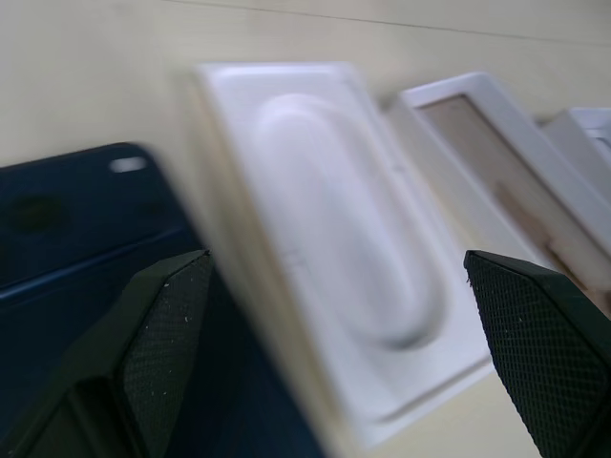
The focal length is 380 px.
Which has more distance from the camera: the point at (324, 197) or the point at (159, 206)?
The point at (324, 197).
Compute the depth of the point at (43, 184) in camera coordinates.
Approximately 5.0 inches.
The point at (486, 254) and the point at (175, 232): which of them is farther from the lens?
The point at (175, 232).
